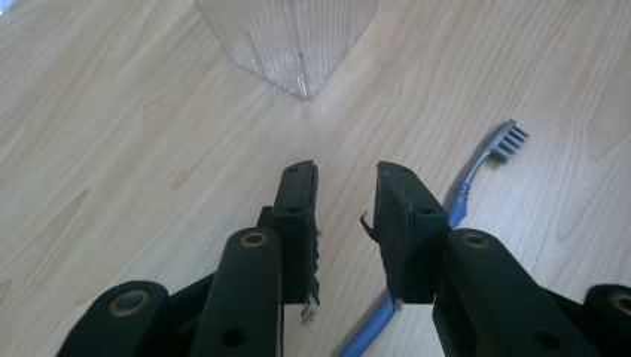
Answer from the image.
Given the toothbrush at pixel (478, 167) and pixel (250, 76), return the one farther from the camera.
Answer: Pixel (250, 76).
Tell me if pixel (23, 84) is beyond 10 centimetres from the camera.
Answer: Yes.
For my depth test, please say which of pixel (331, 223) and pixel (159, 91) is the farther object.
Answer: Pixel (159, 91).
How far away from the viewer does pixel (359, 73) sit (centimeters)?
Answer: 23.7 centimetres.
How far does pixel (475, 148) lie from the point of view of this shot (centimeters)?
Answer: 21.1 centimetres.
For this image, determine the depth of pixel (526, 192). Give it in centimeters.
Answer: 19.9 centimetres.
